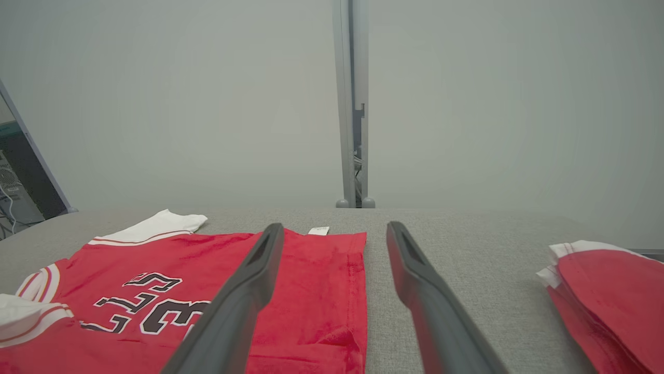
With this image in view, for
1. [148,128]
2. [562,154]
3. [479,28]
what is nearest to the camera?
[479,28]

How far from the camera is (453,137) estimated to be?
64.7 cm

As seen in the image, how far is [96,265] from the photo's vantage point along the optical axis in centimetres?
32.8

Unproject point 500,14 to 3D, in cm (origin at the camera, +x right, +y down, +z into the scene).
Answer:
(35.8, -40.7, 52.1)

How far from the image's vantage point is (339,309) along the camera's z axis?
8.96 inches

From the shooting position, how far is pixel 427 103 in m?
0.621

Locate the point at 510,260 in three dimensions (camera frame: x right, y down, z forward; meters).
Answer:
(0.215, 0.064, 0.302)

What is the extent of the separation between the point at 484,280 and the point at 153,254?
41.3 cm

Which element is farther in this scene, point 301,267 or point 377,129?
point 377,129

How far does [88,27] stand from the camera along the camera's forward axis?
24.38 inches

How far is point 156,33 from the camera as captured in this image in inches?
24.27

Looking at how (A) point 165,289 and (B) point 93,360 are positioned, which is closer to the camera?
(B) point 93,360

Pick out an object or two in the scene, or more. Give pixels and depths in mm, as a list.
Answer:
- jersey (170, 291): 280 mm

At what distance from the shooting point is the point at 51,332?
0.206 m

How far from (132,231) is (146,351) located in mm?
291

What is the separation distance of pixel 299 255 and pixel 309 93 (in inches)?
18.92

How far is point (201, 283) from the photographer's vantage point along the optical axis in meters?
0.288

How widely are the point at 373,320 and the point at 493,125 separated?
608 mm
